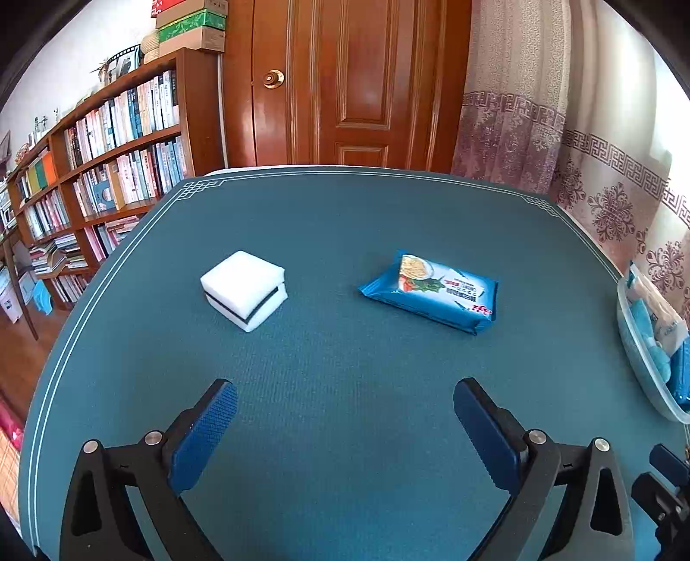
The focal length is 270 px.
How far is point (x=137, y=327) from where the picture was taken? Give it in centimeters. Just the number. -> 17.6
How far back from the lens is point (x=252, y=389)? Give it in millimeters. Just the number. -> 152
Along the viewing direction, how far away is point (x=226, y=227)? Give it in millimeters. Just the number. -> 279
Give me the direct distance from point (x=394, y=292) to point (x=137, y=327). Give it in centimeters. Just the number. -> 21.7
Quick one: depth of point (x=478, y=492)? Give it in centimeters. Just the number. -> 10.8
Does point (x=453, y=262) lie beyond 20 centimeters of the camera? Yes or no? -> Yes
